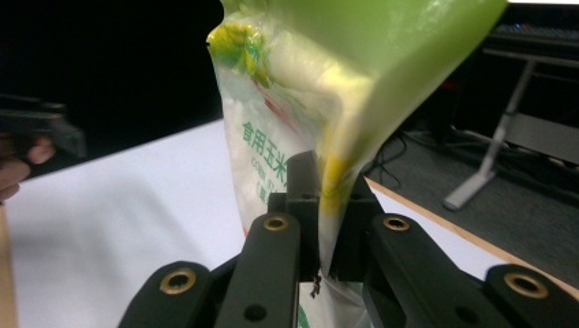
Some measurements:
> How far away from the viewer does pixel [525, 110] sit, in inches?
I'd estimate 57.2in.
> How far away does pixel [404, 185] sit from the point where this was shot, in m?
1.645m from the camera.
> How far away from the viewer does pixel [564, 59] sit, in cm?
80.5cm from the camera.
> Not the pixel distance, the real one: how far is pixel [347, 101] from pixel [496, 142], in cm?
About 177.1cm, straight-line.
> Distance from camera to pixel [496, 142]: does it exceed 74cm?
Yes.
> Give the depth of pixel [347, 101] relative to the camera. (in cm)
It's about 6.7cm away.
